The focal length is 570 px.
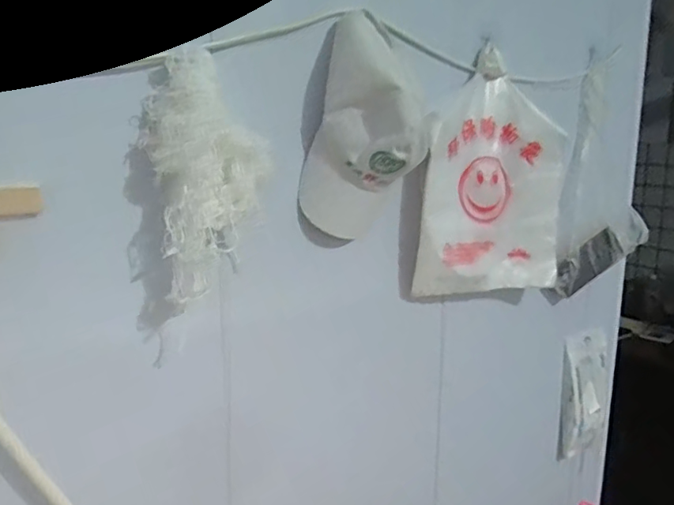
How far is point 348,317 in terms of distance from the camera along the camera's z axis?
3.380 ft

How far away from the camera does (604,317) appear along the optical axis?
1.249 metres

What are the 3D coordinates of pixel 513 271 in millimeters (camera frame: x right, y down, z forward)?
(328, 34, 1059)

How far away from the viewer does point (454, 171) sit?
946 millimetres

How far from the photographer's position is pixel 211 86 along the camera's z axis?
66.5 centimetres

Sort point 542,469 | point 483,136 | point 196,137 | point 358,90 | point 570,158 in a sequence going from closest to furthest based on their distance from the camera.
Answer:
point 196,137 < point 358,90 < point 483,136 < point 570,158 < point 542,469

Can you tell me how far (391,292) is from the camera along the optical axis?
98.2cm

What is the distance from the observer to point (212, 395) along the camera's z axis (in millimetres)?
815

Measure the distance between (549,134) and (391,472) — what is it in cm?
69.5

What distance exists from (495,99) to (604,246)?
419 mm

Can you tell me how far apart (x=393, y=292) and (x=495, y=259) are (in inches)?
8.02

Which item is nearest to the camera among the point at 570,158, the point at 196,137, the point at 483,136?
the point at 196,137

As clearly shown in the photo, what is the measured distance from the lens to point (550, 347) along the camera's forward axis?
118.6 cm

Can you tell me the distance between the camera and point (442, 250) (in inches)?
36.68

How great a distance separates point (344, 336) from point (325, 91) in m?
0.451

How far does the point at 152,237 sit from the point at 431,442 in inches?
26.11

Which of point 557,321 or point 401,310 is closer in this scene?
point 401,310

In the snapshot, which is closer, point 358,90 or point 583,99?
point 358,90

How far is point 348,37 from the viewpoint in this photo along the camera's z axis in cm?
78.0

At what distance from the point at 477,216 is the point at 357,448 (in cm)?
48.3

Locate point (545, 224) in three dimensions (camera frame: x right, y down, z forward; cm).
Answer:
(38.6, -5.2, 106.0)

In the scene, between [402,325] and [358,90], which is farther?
[402,325]

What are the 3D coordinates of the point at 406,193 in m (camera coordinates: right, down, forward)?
(0.111, -0.094, 0.912)
